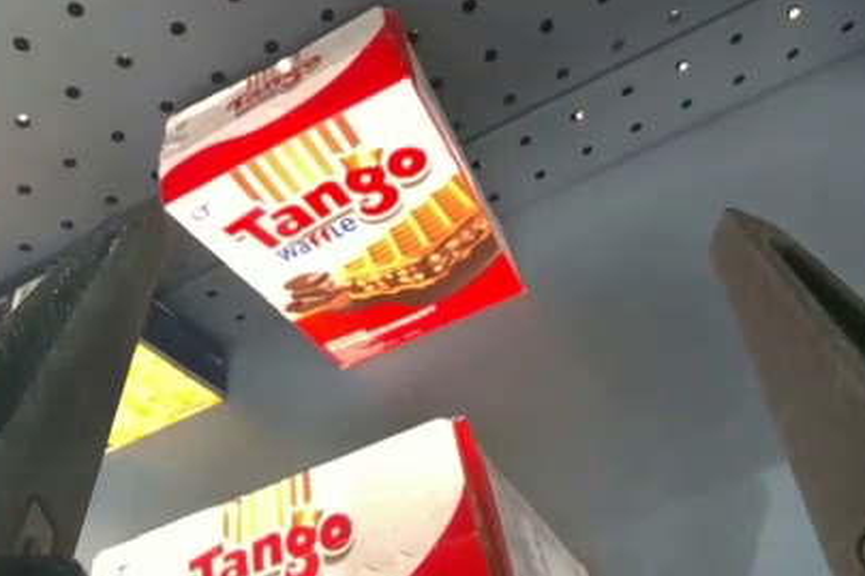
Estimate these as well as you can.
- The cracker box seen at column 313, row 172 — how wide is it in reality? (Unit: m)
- 0.100 meters
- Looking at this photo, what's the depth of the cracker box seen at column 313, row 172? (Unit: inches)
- 9.8 inches
